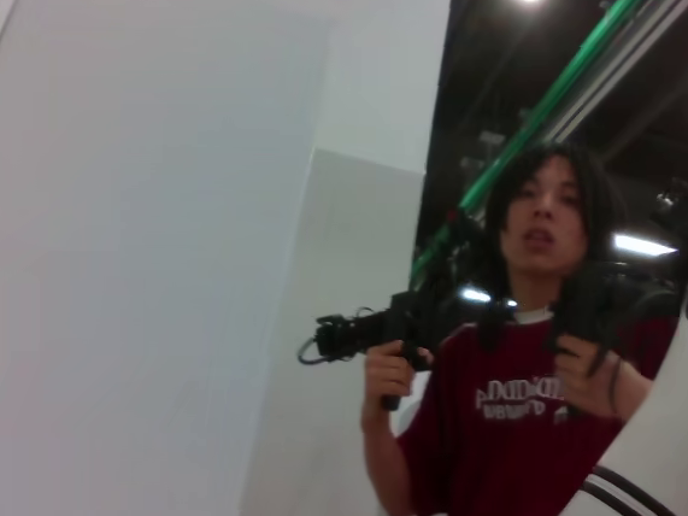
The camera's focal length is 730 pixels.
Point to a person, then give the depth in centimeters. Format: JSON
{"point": [534, 427], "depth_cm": 107.3}

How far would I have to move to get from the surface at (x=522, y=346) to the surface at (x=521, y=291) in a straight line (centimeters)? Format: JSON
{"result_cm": 9.4}

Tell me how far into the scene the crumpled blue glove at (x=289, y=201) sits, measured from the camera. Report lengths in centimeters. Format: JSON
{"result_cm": null}

